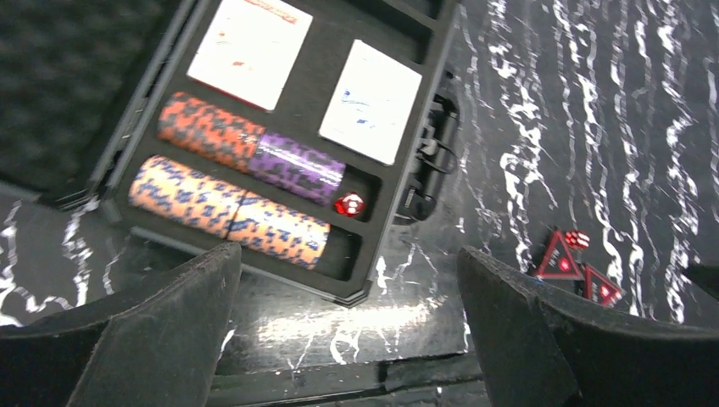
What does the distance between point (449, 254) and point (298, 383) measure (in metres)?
0.20

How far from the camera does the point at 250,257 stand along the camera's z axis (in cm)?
27.5

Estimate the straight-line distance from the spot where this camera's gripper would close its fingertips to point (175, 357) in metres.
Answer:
0.07

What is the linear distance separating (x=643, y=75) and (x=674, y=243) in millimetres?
235

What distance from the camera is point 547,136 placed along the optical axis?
44.1 cm

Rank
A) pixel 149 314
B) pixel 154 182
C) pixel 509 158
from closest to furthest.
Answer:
pixel 149 314 < pixel 154 182 < pixel 509 158

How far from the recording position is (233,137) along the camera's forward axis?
26.3 cm

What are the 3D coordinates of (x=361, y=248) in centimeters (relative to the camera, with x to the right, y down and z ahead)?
(0.7, 3.4, 30.3)

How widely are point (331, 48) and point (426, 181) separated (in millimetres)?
151

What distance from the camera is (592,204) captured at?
1.480ft

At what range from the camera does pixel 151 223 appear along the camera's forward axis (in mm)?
257

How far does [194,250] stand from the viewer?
264mm

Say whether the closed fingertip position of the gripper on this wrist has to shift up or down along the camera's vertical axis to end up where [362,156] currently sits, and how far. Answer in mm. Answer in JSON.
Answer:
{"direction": "up", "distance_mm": 60}

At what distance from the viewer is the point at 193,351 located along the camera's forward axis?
0.11 m

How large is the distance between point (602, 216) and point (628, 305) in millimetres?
116

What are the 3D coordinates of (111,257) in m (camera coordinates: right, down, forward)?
(-0.195, 0.041, 0.293)

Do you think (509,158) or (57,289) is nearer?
(57,289)

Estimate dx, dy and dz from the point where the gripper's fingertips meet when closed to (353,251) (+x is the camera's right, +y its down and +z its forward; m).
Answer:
(0.003, 0.020, 0.160)

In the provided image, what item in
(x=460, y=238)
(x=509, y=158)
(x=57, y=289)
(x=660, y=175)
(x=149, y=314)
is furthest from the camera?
(x=660, y=175)

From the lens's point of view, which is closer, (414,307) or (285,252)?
(285,252)

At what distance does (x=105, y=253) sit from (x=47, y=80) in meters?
0.13

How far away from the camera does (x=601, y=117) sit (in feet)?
1.55

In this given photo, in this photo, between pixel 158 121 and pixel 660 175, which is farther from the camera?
pixel 660 175

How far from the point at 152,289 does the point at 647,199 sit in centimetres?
59.0

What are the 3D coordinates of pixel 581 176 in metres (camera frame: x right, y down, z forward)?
(0.283, -0.037, 0.451)

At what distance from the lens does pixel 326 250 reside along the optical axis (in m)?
0.31

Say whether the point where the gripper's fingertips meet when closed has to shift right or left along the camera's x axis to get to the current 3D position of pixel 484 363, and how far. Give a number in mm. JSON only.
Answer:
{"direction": "right", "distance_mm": 45}
